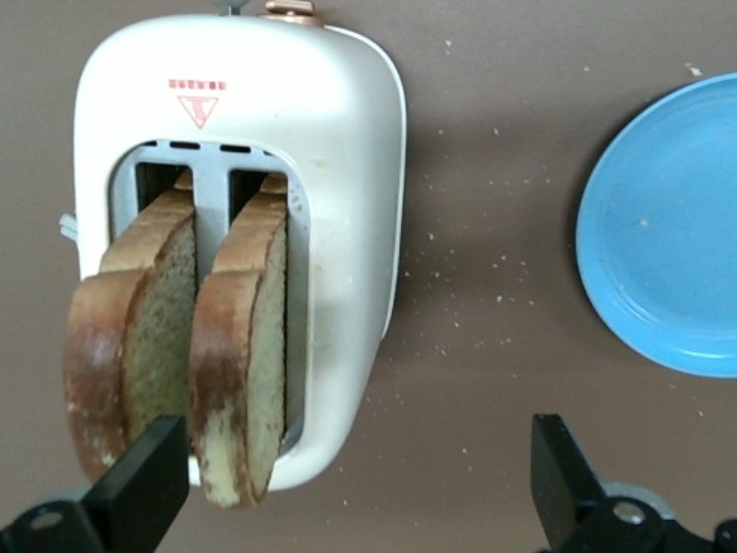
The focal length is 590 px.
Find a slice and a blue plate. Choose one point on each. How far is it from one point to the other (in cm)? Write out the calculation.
Slice: pixel (237, 354), depth ~ 18.6 cm
Blue plate: pixel (727, 219), depth ~ 37.7 cm
Gap in the image plane ~ 26.8 cm
Depth gap = 37.7 - 18.6 = 19.1 cm
Total distance = sqrt(gap in the image plane**2 + depth gap**2) = sqrt(26.8**2 + 19.1**2) = 32.9 cm
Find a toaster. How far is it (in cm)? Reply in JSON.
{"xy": [234, 98], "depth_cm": 23.2}
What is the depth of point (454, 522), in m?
0.462
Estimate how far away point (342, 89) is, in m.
0.237
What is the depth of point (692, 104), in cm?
35.4
